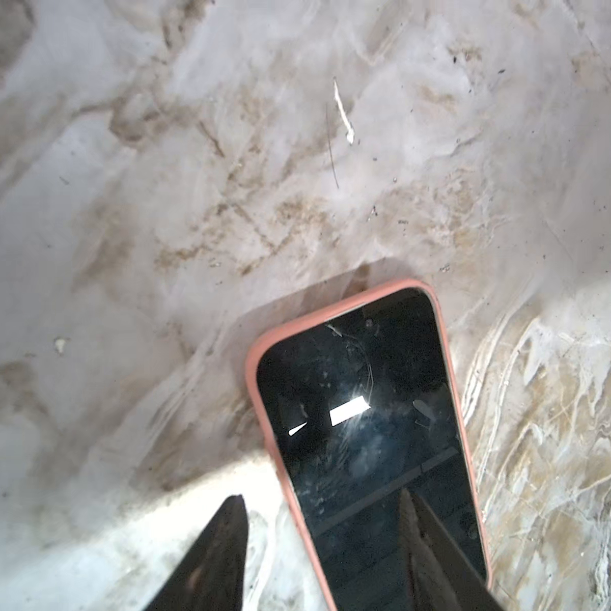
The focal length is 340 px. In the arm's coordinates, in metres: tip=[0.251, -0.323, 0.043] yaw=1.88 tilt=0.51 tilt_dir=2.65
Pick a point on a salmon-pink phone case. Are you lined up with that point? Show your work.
Salmon-pink phone case: at (320, 316)
Spot straight below the gripper: (294, 472)
Error right in the image ≈ 0.008 m
Error up in the image ≈ 0.049 m
Image right, in the arm's axes = (cos(yaw), sin(yaw)) = (cos(1.88), sin(1.88)) = (-0.304, 0.953)
Image up, in the arm's axes = (-sin(yaw), cos(yaw)) = (-0.953, -0.304)
Move = error right × image right + error up × image up = 0.008 × (-0.304, 0.953) + 0.049 × (-0.953, -0.304) = (-0.049, -0.007) m
New position = tip + move = (0.251, -0.323) + (-0.049, -0.007) = (0.202, -0.330) m
Distance to move = √((-0.049)² + (-0.007)²) = 0.049 m
Lined up (within 0.02 m)? 0.049 ≥ 0.02, so no
